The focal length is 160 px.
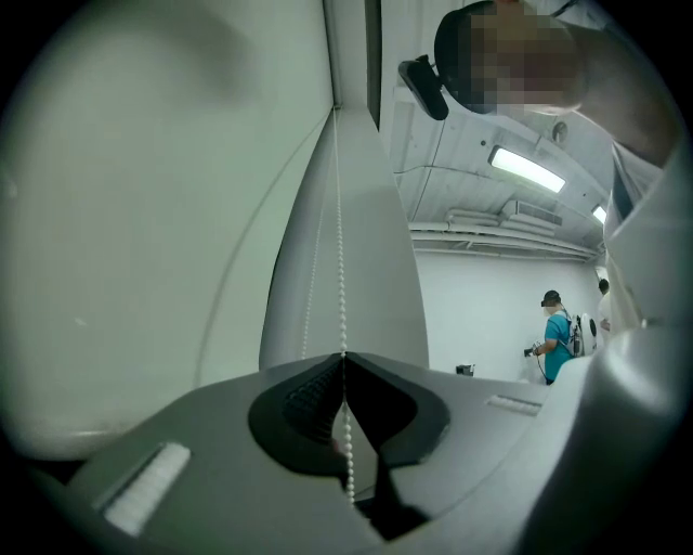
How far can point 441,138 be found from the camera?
1.12m

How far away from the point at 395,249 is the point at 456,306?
6.940 feet

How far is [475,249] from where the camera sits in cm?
207.5

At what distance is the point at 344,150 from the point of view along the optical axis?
1.433 ft

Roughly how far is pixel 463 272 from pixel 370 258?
95.31 inches

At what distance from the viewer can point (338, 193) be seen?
1.079ft

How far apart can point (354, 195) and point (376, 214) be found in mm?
71

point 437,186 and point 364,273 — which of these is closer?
point 364,273

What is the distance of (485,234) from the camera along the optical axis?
1790mm

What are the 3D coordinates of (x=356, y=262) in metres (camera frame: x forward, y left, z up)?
(0.254, -0.019, 0.019)

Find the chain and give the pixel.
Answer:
(339, 217)

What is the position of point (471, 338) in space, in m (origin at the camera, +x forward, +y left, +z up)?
(1.637, -1.562, -0.784)

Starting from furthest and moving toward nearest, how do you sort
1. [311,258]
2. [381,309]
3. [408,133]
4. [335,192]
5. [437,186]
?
[437,186]
[408,133]
[335,192]
[311,258]
[381,309]

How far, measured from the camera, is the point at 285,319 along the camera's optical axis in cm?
22.1

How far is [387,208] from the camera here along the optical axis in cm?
30.3

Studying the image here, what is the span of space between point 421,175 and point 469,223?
0.88 m

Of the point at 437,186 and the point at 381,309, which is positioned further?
the point at 437,186

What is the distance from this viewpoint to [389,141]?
1081 millimetres
